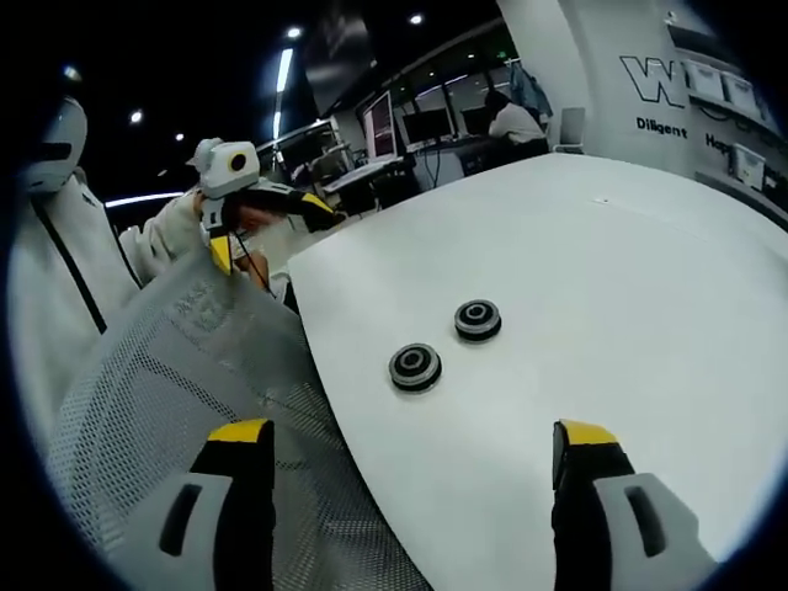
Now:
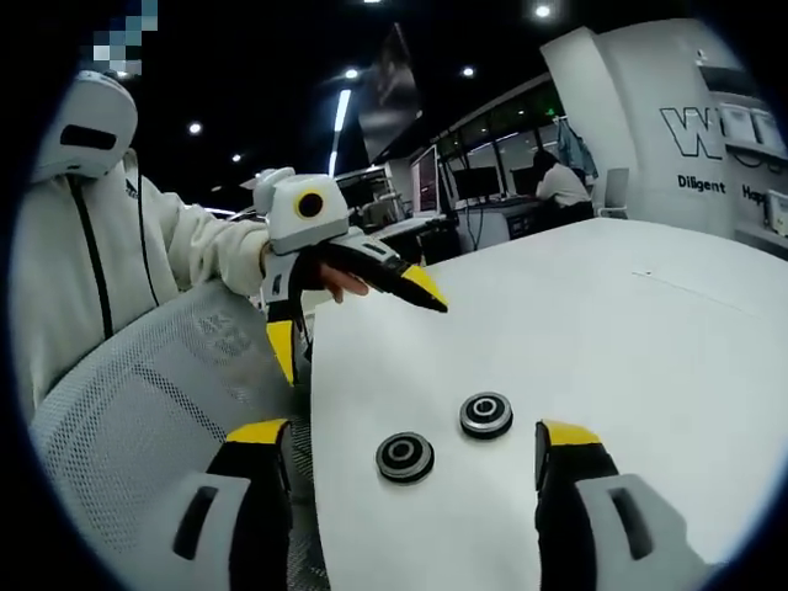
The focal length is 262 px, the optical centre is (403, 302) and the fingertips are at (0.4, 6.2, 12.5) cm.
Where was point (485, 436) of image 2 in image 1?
[479, 337]
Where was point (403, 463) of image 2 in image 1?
[414, 371]
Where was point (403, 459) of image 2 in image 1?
[414, 367]
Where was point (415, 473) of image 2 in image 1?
[426, 379]
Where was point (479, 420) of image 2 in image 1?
[472, 322]
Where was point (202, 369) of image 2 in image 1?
[190, 347]
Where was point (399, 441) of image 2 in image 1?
[409, 351]
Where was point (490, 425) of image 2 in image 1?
[482, 326]
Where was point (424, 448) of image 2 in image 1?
[431, 355]
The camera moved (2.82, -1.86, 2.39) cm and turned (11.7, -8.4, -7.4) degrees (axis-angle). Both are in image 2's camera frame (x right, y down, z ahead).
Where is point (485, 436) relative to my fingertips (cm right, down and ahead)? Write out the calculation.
In image 1: (479, 337)
Lens distortion: too large to triangulate
Estimated depth ≈ 17.6 cm
Right of the camera ≈ 6.3 cm
Down from the camera ≈ 10.3 cm
From the fingertips = (right, down, depth) − fingertips = (6.3, 10.3, 17.6) − (0.4, 6.2, 12.5) = (5.9, 4.1, 5.1) cm
Would the fingertips close on that exact spot? no
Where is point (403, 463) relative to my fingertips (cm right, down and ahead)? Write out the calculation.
In image 1: (414, 371)
Lens distortion: large, but it mostly cancels out here
Without the rotation = (414, 371) rotated by (-11.7, 8.4, 7.4) degrees = (442, 437)
Shift in x = 442 − 403 = 39 px
Pixels from centre = 442 − 403 = 39 px
Depth = (focal length × move right − pixels from centre × move ahead) / shift = (262 × 2.82 − 39 × 2.39) / 39 = (738.84 − 93.21) / 39 = 645.63 / 39 = 16.6 cm
Right of the camera ≈ 0.0 cm
Down from the camera ≈ 11.8 cm
From the fingertips = (right, down, depth) − fingertips = (0.0, 11.8, 16.6) − (0.4, 6.2, 12.5) = (-0.4, 5.6, 4.1) cm
Would the fingertips close on that exact spot? no
